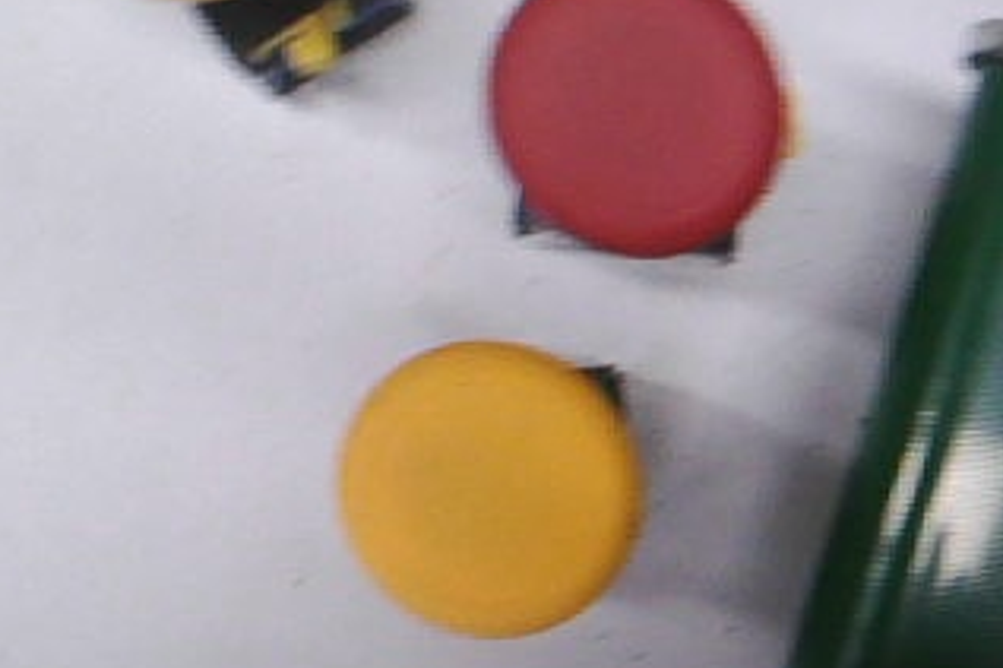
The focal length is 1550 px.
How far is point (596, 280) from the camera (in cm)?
26.8
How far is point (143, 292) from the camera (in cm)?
26.3
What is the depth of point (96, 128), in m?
0.26
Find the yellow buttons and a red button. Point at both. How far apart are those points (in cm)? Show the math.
Yellow buttons: at (492, 492), depth ≈ 19.4 cm
Red button: at (637, 106), depth ≈ 19.4 cm
Gap across the image ≈ 5.2 cm
Depth gap = 19.4 − 19.4 = 0.0 cm
Total distance = √(gap across the image² + depth gap²) = √(5.2² + 0.0²) = 5.2 cm
